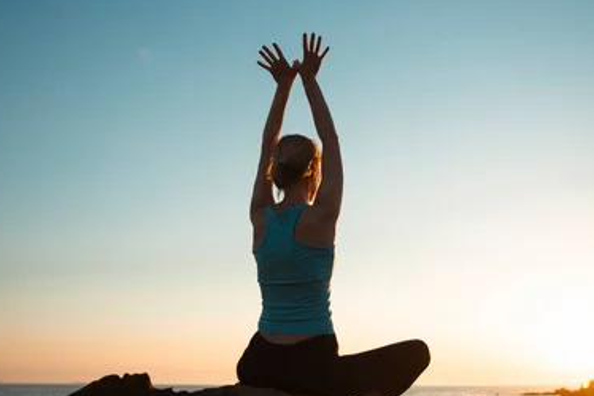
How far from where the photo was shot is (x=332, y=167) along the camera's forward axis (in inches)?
175

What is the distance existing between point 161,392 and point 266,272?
181cm

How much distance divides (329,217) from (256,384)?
53.8 inches

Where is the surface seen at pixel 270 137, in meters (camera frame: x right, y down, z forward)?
(-0.20, -0.47, 5.48)

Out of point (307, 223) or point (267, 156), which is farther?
point (267, 156)

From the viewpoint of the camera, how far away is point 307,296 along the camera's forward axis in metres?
4.46

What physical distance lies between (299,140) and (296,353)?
1394 millimetres

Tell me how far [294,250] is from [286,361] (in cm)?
79

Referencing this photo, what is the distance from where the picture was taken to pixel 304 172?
15.1 feet

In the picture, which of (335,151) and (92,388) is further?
(92,388)

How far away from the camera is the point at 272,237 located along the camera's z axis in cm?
451

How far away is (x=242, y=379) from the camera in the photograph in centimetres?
499

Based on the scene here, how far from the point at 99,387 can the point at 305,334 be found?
2153mm

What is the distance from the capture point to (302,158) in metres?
4.55

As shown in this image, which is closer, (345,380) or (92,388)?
(345,380)

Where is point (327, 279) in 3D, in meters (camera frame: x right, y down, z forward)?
(0.20, 0.52, 4.52)

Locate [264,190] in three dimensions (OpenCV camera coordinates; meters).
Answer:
(-0.23, -0.06, 5.03)

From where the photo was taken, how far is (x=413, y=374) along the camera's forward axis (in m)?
4.91

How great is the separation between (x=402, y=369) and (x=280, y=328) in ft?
3.10

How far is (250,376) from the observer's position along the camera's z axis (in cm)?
485

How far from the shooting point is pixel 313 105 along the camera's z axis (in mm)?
4862
